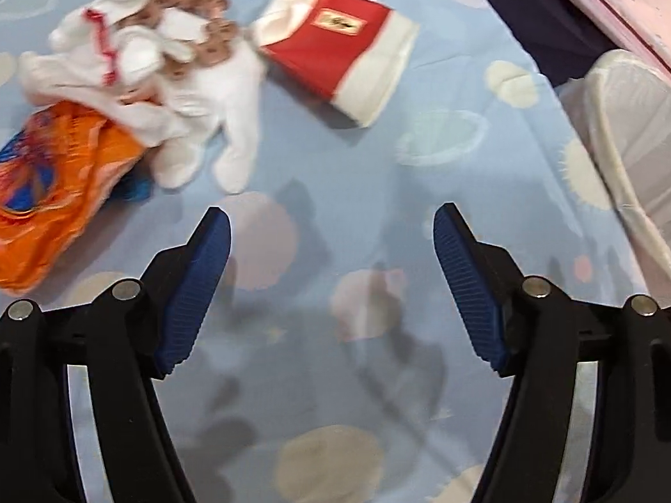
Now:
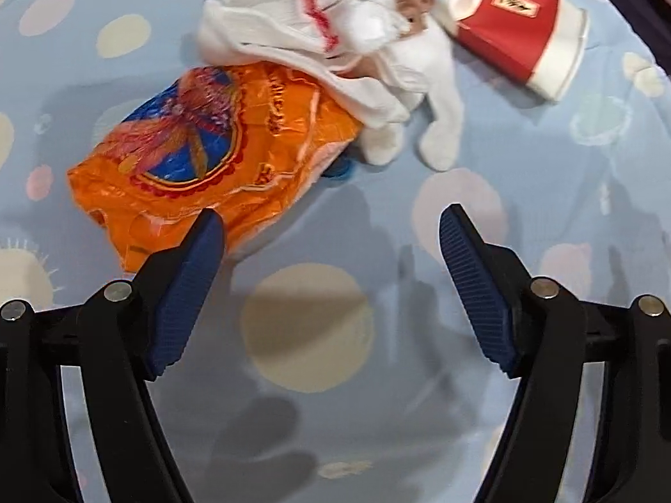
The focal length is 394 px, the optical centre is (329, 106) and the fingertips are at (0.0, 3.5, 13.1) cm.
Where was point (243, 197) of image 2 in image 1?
[51, 216]
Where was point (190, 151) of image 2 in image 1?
[32, 185]
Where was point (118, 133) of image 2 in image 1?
out of view
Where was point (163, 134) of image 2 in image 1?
[15, 173]
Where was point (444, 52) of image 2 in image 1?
[252, 77]
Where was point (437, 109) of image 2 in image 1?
[232, 133]
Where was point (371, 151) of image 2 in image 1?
[162, 174]
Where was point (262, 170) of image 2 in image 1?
[65, 192]
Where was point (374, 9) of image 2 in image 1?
[141, 44]
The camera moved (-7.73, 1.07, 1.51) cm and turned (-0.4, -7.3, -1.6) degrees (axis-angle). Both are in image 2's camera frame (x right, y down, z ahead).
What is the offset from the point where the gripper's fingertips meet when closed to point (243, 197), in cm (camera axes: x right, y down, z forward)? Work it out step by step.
In image 1: (51, 216)
Lens distortion: too large to triangulate
Depth ≈ 13.1 cm
Right of the camera ≈ -3.0 cm
Down from the camera ≈ 3.1 cm
Offset = (right, down, depth) - fingertips = (-3.0, 3.1, 13.1) - (0.0, 3.5, 13.1) = (-3.0, -0.4, 0.0) cm
Would the fingertips close on that exact spot? maybe
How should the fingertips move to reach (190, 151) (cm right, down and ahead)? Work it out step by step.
In image 1: (32, 185)
Lens distortion: too large to triangulate
Depth ≈ 13.9 cm
Right of the camera ≈ -5.1 cm
Down from the camera ≈ 1.7 cm
Offset = (right, down, depth) - fingertips = (-5.1, 1.7, 13.9) - (0.0, 3.5, 13.1) = (-5.1, -1.8, 0.8) cm
Would the fingertips close on that exact spot? no
